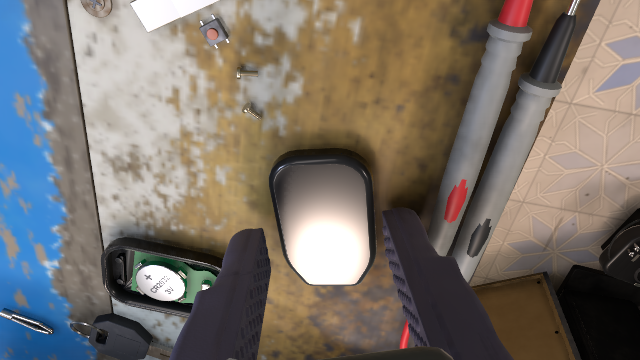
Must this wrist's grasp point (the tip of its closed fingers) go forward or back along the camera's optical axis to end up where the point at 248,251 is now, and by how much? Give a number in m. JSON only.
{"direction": "back", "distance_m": 0.019}

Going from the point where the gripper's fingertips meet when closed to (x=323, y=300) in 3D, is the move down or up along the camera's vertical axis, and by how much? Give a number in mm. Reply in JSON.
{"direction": "down", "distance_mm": 28}

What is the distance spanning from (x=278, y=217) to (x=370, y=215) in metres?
0.03

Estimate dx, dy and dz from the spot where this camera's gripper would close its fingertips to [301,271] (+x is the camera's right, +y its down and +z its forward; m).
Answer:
(-0.009, 0.013, 0.010)

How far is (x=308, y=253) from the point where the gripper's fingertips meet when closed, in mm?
9

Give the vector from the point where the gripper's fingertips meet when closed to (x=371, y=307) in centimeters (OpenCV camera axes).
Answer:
(1.9, 3.0, 2.9)

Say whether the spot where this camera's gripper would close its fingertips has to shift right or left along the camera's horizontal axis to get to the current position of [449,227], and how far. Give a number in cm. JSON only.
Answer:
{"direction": "right", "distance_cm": 4.0}

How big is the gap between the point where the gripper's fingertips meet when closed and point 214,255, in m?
0.05

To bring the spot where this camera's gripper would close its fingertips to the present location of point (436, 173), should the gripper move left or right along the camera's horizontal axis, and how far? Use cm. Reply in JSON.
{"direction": "right", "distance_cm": 3.6}

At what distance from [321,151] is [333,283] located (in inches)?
2.14

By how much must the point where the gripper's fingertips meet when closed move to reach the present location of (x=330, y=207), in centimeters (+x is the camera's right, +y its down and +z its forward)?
(0.2, -1.2, -0.8)

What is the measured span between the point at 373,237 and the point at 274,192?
3.7cm

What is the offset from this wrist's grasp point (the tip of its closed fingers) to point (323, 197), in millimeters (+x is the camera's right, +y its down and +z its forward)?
(-1, -15, -10)

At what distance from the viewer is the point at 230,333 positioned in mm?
110

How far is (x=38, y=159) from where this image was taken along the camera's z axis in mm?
171

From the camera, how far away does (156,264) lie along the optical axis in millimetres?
185

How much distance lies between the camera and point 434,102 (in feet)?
0.47

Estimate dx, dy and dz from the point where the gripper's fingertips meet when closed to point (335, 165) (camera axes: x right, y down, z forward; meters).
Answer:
(0.003, -0.025, -0.017)

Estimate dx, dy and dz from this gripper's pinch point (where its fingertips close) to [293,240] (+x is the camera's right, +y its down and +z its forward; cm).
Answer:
(-1.1, 0.0, 0.2)

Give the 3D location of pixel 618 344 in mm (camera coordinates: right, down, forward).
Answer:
(643, 354, 1048)
